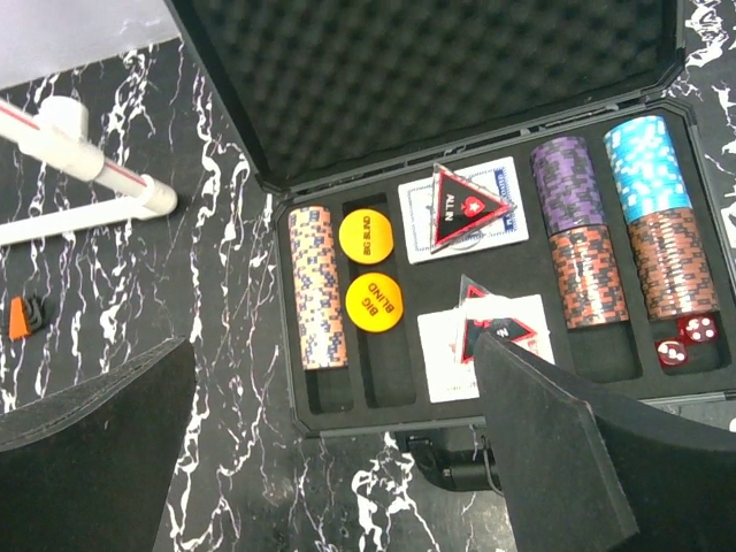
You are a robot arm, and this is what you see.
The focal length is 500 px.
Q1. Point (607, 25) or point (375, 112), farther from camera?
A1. point (375, 112)

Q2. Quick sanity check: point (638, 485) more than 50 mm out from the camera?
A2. yes

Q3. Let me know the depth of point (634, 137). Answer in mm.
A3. 349 mm

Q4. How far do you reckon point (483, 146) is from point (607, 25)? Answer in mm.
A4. 114 mm

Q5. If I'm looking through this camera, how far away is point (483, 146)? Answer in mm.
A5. 398 mm

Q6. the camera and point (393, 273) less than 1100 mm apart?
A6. yes

